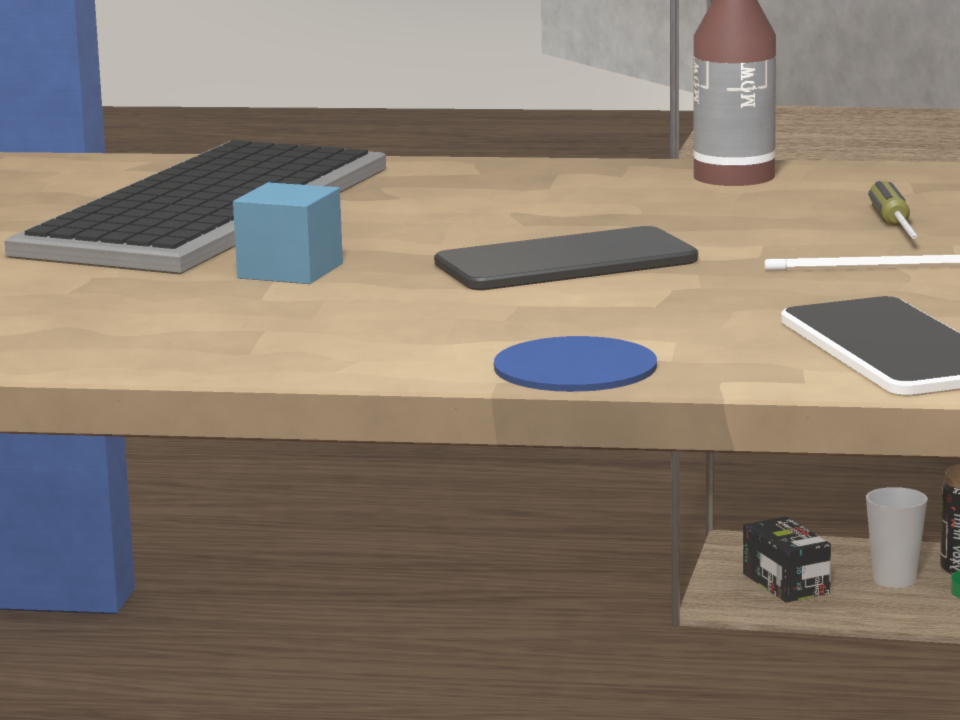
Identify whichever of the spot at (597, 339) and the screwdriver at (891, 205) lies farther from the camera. As for the spot at (597, 339) and the screwdriver at (891, 205), the farther away is the screwdriver at (891, 205).
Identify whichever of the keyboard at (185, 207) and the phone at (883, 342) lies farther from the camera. As for the keyboard at (185, 207) and the phone at (883, 342), the farther away is the keyboard.
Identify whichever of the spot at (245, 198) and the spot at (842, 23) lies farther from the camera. As for the spot at (245, 198) and the spot at (842, 23), the farther away is the spot at (842, 23).
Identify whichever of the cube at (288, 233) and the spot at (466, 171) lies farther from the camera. As for the cube at (288, 233) and the spot at (466, 171), the farther away is the spot at (466, 171).
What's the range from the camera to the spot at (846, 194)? The distance from the camera to the spot at (846, 194) is 181 cm.
